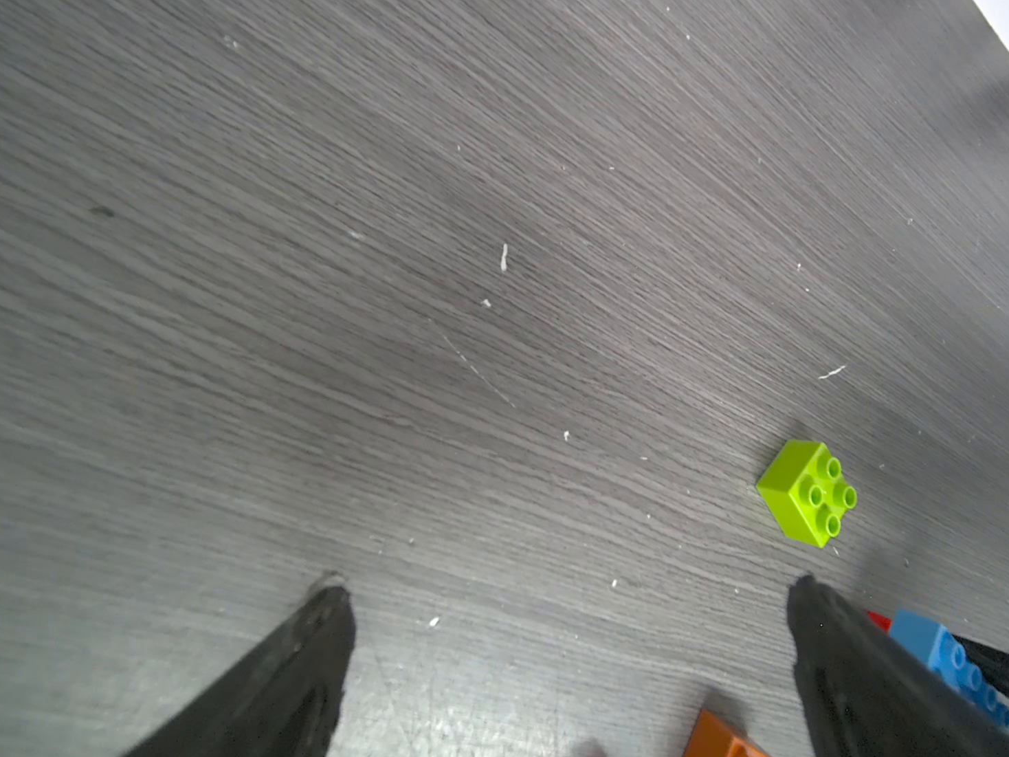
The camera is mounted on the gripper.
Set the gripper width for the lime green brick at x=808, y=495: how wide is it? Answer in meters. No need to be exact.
0.04 meters

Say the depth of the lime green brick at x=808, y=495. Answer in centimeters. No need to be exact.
20 centimeters

